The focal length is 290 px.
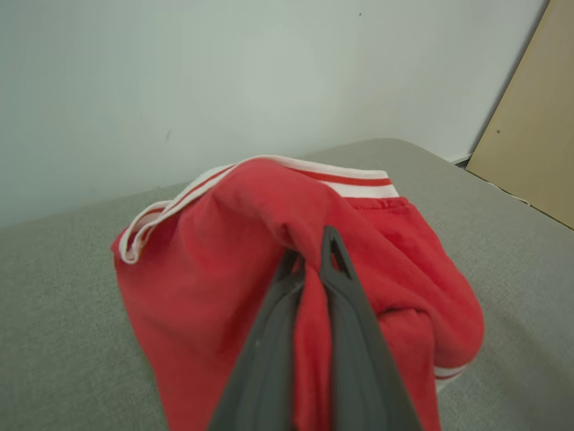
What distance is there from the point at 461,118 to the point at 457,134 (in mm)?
69

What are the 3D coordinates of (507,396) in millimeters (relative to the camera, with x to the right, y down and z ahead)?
(179, 148, 221)

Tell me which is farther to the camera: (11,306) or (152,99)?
(152,99)

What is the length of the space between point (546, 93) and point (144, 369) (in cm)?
134.5

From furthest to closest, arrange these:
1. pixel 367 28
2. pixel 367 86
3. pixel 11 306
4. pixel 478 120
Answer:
pixel 478 120
pixel 367 86
pixel 367 28
pixel 11 306

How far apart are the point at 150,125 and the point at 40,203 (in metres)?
0.18

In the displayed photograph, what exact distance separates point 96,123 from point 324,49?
1.314ft

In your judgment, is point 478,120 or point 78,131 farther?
point 478,120

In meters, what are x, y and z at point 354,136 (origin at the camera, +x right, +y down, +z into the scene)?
(0.166, -0.198, 0.712)

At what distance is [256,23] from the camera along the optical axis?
440mm

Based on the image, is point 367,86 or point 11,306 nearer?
point 11,306

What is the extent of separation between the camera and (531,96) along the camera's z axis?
0.95m

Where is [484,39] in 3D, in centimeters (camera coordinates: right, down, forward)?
(59.3, -53.2, 80.3)

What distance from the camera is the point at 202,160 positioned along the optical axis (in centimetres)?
51.9

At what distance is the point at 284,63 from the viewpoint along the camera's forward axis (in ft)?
1.66

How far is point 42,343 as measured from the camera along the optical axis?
0.20 meters

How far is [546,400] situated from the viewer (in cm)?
22.3

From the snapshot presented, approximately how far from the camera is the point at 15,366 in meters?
0.18

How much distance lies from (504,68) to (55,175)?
4.349ft

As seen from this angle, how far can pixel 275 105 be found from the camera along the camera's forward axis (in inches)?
21.29

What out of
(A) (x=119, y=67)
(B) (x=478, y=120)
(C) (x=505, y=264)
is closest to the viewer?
(C) (x=505, y=264)

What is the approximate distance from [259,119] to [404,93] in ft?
1.42

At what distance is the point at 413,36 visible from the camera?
2.094ft
